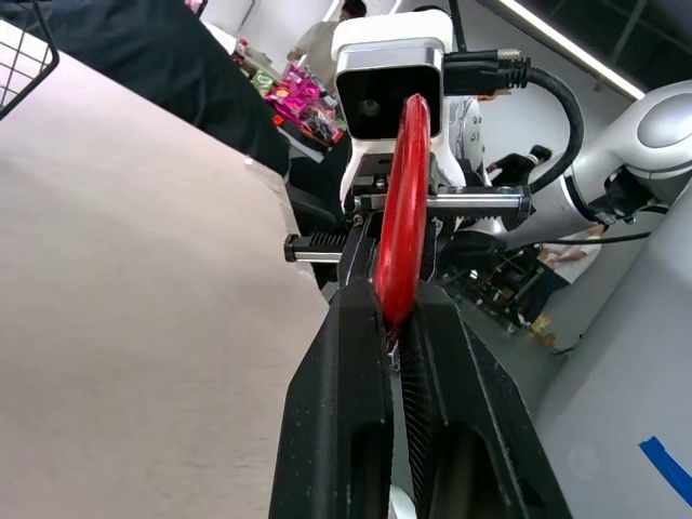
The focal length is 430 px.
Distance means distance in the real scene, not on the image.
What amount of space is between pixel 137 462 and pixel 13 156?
0.230 m

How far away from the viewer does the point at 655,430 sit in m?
0.233

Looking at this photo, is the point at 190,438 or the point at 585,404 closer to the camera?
the point at 190,438

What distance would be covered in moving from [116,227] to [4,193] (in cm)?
6.3

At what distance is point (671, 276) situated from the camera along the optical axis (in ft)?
0.808

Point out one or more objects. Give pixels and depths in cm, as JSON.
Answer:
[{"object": "opener", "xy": [402, 215], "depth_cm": 7.7}]

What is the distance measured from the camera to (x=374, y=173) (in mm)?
194

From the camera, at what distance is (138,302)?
247 mm

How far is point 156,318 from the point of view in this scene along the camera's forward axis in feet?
0.801

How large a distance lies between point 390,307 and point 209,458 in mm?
159

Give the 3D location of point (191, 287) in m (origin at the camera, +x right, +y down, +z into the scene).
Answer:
(-0.105, 0.018, 0.288)

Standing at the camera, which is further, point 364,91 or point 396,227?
point 364,91

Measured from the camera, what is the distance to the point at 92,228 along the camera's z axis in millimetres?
275

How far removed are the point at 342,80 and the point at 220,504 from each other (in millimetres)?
180

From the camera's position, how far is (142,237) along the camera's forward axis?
301mm

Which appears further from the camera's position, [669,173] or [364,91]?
[669,173]

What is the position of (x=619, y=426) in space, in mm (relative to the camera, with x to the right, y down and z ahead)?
(160, 99, 252)

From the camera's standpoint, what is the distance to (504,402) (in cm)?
6.3
